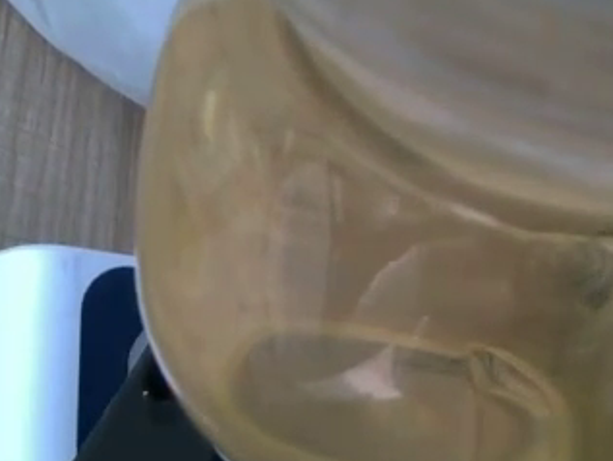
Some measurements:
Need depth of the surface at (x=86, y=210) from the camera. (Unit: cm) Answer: 22.2 centimetres
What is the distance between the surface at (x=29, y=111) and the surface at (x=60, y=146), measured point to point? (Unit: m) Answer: 0.014 metres
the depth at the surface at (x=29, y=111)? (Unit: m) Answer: 0.215 metres
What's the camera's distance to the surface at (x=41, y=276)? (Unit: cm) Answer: 14.1 centimetres
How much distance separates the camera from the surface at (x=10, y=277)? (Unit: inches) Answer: 5.6 inches
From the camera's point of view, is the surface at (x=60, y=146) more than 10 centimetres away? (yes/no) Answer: yes
